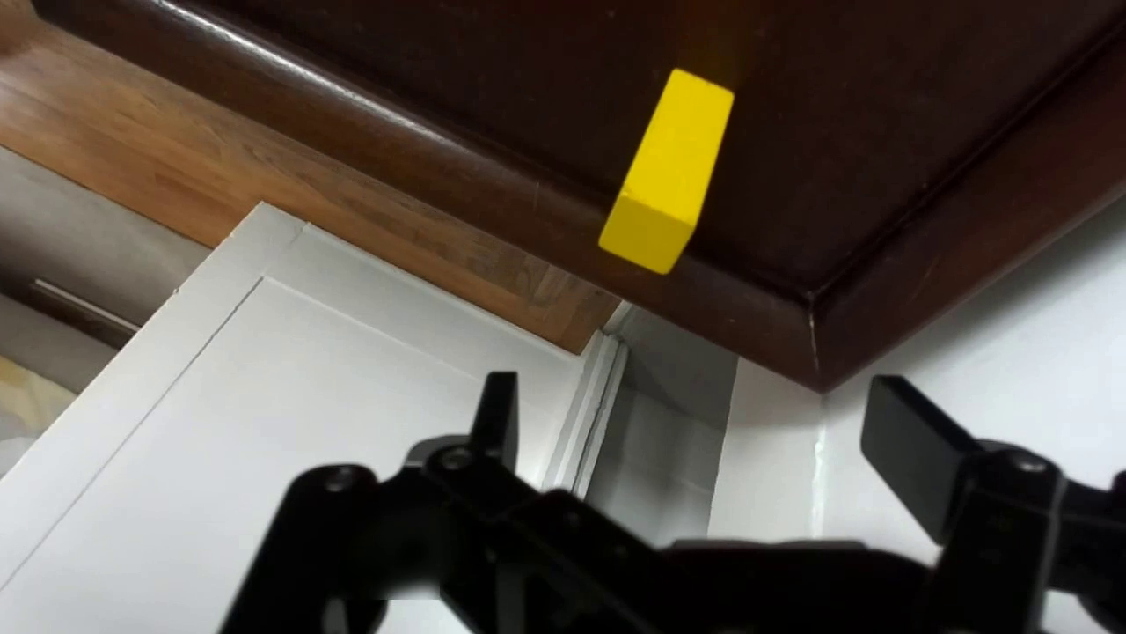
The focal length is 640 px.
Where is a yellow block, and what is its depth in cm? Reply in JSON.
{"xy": [654, 214], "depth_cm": 20.7}
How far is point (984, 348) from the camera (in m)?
0.287
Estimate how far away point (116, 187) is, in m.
1.686
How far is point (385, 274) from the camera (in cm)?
154.9
